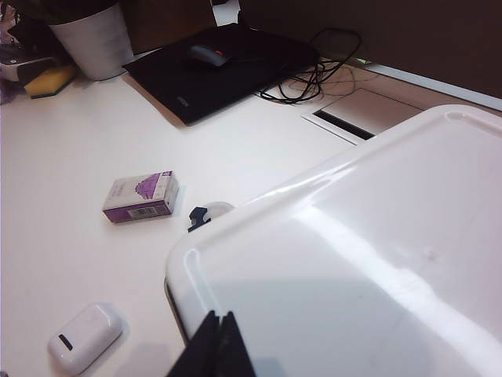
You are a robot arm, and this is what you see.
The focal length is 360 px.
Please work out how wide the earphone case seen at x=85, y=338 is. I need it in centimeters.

3.8 cm.

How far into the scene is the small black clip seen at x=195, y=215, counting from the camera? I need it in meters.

0.377 m.

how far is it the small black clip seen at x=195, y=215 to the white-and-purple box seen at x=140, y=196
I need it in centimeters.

7.7 cm.

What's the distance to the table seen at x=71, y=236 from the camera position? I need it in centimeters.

42.5 cm.

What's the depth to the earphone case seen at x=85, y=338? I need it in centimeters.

29.0 cm.

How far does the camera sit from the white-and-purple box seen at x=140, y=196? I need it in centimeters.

40.9 cm.

